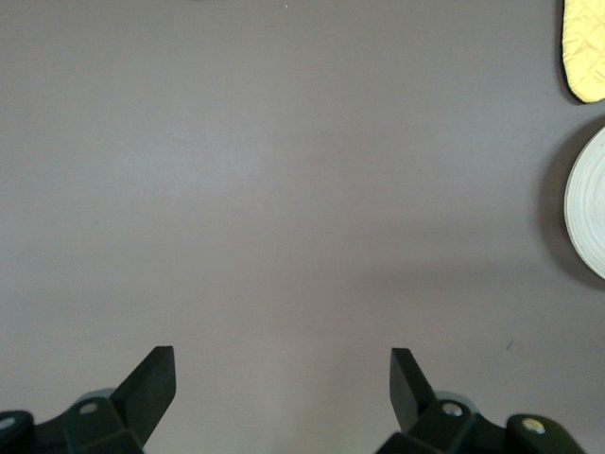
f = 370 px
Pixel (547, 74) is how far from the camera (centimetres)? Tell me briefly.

In camera coordinates, pixel (547, 74) has a depth of 57.9 centimetres.

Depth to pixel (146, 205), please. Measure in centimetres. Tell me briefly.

By my estimate, pixel (146, 205) is 62.6 centimetres from the camera.

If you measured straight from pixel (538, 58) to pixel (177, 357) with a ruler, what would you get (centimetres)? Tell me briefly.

The 3D distance between pixel (538, 58) and pixel (177, 357) comes to 78.8 centimetres.

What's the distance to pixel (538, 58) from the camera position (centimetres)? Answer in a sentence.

The distance between the camera and pixel (538, 58) comes out to 57.7 centimetres.

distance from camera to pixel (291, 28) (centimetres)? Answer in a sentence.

In this image, the depth of pixel (291, 28) is roughly 58.2 centimetres.

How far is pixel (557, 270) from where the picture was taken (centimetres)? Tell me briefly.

The scene depth at pixel (557, 270) is 61.6 centimetres.

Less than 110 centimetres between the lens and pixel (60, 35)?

yes

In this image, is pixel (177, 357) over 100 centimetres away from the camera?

no

